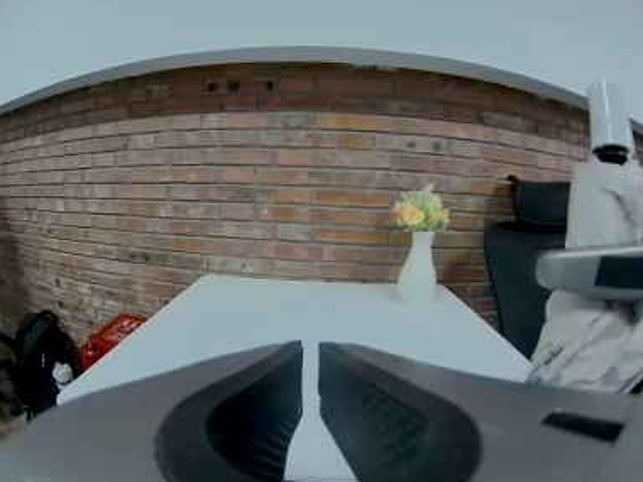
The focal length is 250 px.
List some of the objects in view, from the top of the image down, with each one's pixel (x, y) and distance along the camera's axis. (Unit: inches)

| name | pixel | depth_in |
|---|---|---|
| yellow flower bouquet | [420, 210] | 23.2 |
| black office chair | [511, 249] | 24.3 |
| white vase | [417, 281] | 25.5 |

